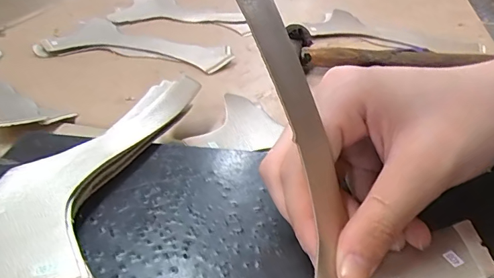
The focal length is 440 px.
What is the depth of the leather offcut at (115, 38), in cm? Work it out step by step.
Opposite edges: (43, 39), (232, 58)
Physical size ≈ 19.4 cm
Apparent size = √((232 − 43)² + (58 − 39)²) = 190 px
Depth = focal length × physical size ÷ apparent size = 440 × 19.4 ÷ 190 = 44.9 cm
